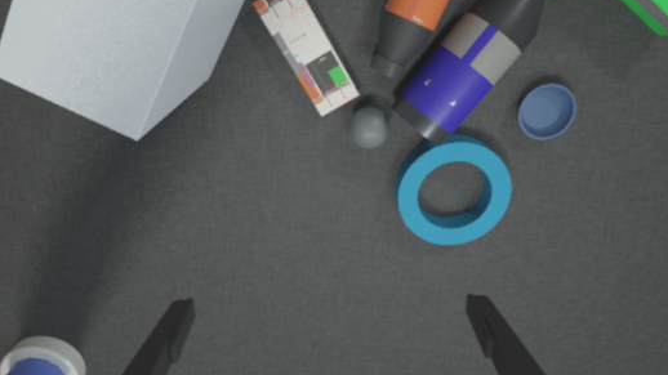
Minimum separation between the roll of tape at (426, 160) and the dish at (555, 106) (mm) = 34 millimeters
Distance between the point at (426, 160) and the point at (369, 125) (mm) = 73 millimeters
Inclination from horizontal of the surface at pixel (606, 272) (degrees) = 0 degrees
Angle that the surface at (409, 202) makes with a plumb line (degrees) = 90 degrees
